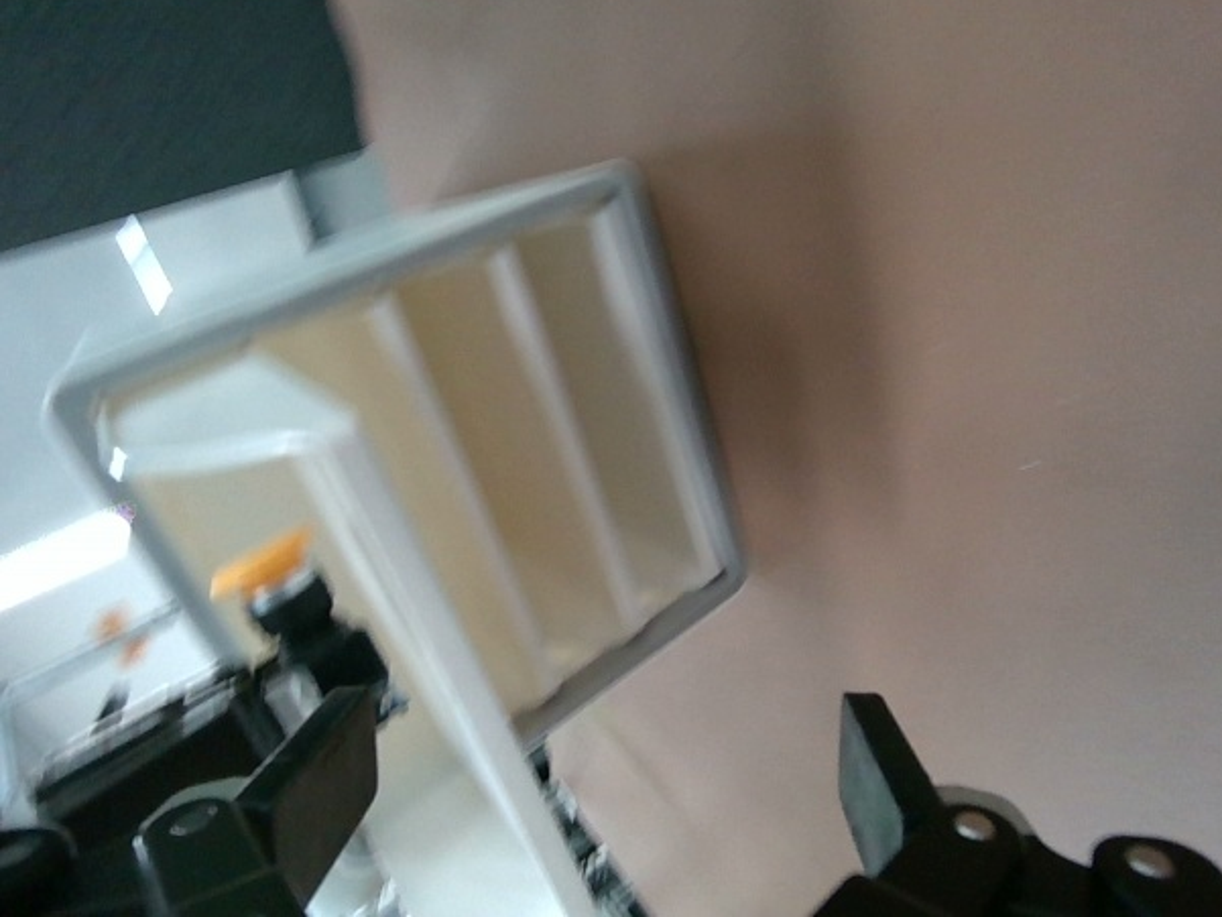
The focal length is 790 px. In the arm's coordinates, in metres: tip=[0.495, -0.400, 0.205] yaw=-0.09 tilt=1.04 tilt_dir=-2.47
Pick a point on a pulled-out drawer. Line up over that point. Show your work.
Pulled-out drawer: pixel (438, 613)
Spot straight below the gripper: (1107, 354)
Offset right in the picture ≈ -0.127 m
Offset up in the picture ≈ -0.098 m
Picture right, in the arm's axes = (cos(yaw), sin(yaw)) = (cos(-0.09), sin(-0.09)) = (0.996, -0.090)
Picture up, in the arm's axes = (-sin(yaw), cos(yaw)) = (0.090, 0.996)
Move = offset right · picture right + offset up · picture up = -0.127 · (0.996, -0.090) + (-0.098) · (0.090, 0.996) = (-0.135, -0.086) m
New position = tip + move = (0.495, -0.400) + (-0.135, -0.086) = (0.360, -0.486) m
Distance to move = √((-0.135)² + (-0.086)²) = 0.160 m
Already lined up (within 0.02 m)? 0.160 ≥ 0.02, so no
